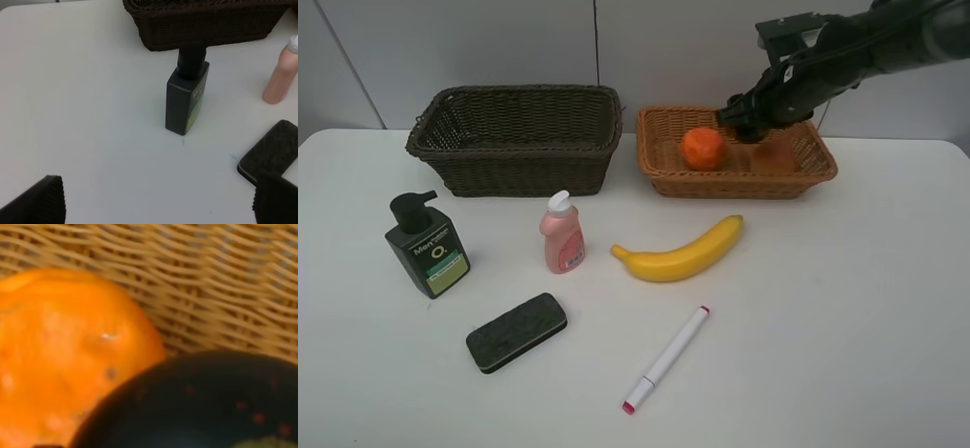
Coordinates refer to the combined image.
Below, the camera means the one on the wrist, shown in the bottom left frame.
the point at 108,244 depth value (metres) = 0.239
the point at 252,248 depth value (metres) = 0.218
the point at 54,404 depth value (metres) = 0.162
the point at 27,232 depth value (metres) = 0.248
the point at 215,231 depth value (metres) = 0.216
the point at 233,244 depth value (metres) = 0.220
